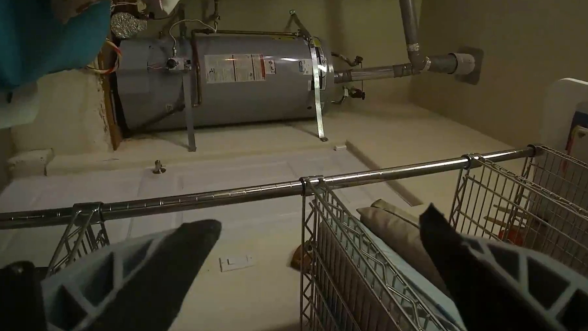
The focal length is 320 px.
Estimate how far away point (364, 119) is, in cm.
262.1
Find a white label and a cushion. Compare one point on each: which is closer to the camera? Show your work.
White label: pixel (240, 67), depth ≈ 203.1 cm
Cushion: pixel (17, 42), depth ≈ 28.0 cm
Comparison: 28.0 < 203.1
Closer: cushion
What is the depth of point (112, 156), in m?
1.724
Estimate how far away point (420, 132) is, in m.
2.386
